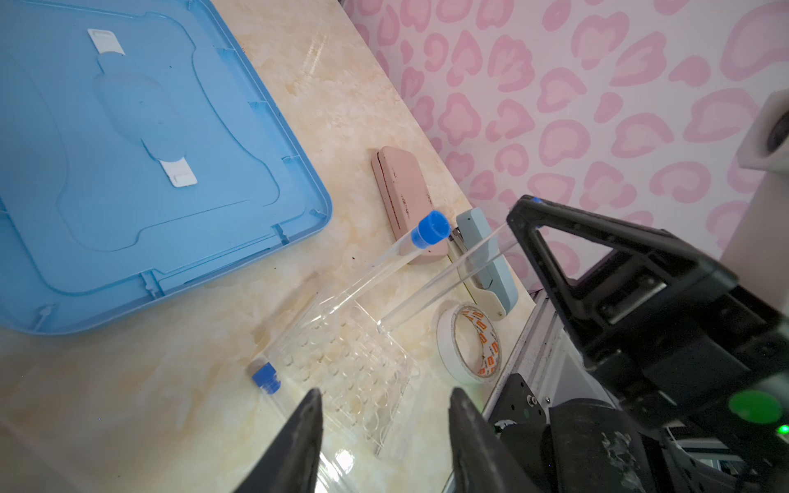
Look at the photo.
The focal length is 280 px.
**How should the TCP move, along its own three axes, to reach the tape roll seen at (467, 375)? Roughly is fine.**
Move 10 centimeters right, 18 centimeters down and 16 centimeters forward.

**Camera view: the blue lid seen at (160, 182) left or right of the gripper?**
Easy: left.

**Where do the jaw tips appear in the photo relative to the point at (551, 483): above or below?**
In the photo, the jaw tips are above the point at (551, 483).

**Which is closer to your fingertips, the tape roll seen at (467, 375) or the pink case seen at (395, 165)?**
Nearer: the tape roll

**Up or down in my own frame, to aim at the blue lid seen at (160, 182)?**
Up, in the image.

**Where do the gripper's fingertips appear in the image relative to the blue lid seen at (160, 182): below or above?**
In the image, the gripper's fingertips are below the blue lid seen at (160, 182).

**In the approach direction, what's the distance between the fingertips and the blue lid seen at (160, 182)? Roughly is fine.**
Approximately 17 centimeters.

